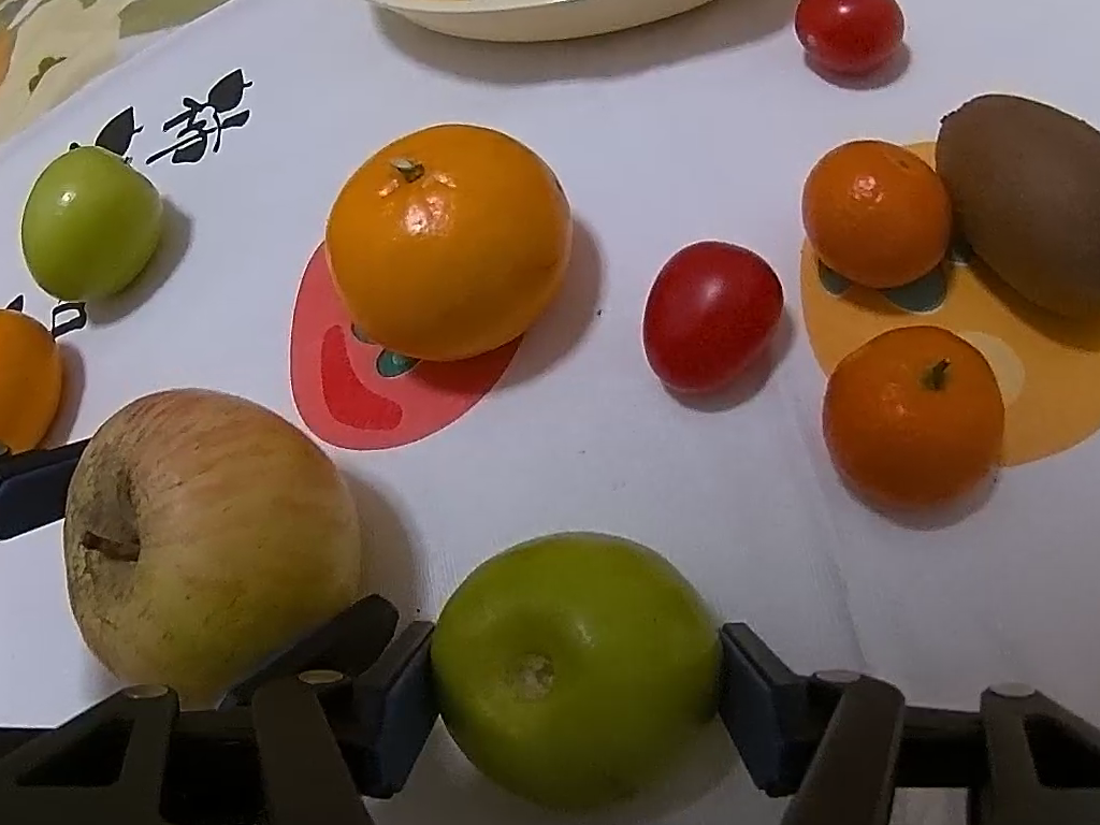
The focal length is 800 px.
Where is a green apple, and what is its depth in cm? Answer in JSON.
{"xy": [574, 654], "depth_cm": 11.4}
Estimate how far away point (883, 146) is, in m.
0.172
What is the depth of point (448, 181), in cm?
17.4
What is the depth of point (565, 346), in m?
0.205
